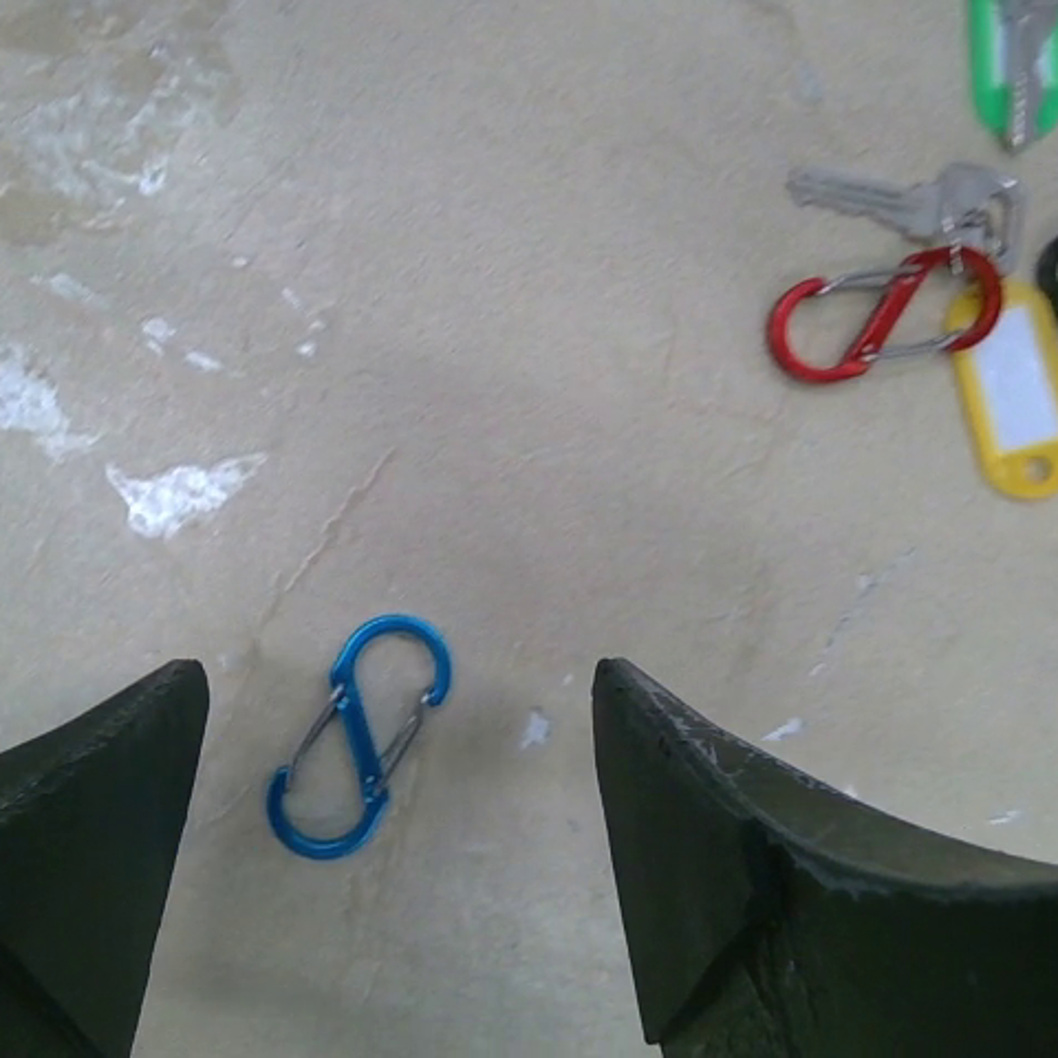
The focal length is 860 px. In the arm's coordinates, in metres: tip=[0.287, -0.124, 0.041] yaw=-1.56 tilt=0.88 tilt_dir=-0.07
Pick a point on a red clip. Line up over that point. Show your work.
Red clip: at (902, 281)
Where the gripper would land: (390, 664)
Gap right in the image ≈ 0.108 m
Gap up in the image ≈ 0.081 m
Image right, in the arm's axes = (cos(yaw), sin(yaw)) = (cos(-1.56), sin(-1.56)) = (0.011, -1.000)
Image up, in the arm's axes = (-sin(yaw), cos(yaw)) = (1.000, 0.011)
Move = gap right × image right + gap up × image up = 0.108 × (0.011, -1.000) + 0.081 × (1.000, 0.011) = (0.082, -0.107) m
Goal = tip + move = (0.287, -0.124) + (0.082, -0.107) = (0.369, -0.231) m
Distance to move = √(0.082² + (-0.107)²) = 0.135 m
Already lined up (within 0.02 m)? 0.135 ≥ 0.02, so no
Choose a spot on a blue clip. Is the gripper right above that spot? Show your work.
Blue clip: at (378, 765)
Where the gripper would land: (390, 664)
Gap right in the image ≈ -0.002 m
Gap up in the image ≈ -0.021 m
Image right, in the arm's axes = (cos(yaw), sin(yaw)) = (cos(-1.56), sin(-1.56)) = (0.011, -1.000)
Image up, in the arm's axes = (-sin(yaw), cos(yaw)) = (1.000, 0.011)
Move = gap right × image right + gap up × image up = -0.002 × (0.011, -1.000) + (-0.021) × (1.000, 0.011) = (-0.021, 0.002) m
Goal = tip + move = (0.287, -0.124) + (-0.021, 0.002) = (0.266, -0.122) m
Distance to move = √((-0.021)² + 0.002²) = 0.021 m
Lined up (within 0.02 m)? 0.021 ≥ 0.02, so no
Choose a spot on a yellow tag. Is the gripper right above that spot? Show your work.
Yellow tag: at (1015, 380)
Where the gripper would land: (390, 664)
Gap right in the image ≈ 0.135 m
Gap up in the image ≈ 0.061 m
Image right, in the arm's axes = (cos(yaw), sin(yaw)) = (cos(-1.56), sin(-1.56)) = (0.011, -1.000)
Image up, in the arm's axes = (-sin(yaw), cos(yaw)) = (1.000, 0.011)
Move = gap right × image right + gap up × image up = 0.135 × (0.011, -1.000) + 0.061 × (1.000, 0.011) = (0.062, -0.134) m
Goal = tip + move = (0.287, -0.124) + (0.062, -0.134) = (0.349, -0.258) m
Distance to move = √(0.062² + (-0.134)²) = 0.148 m
Lined up (within 0.02 m)? 0.148 ≥ 0.02, so no
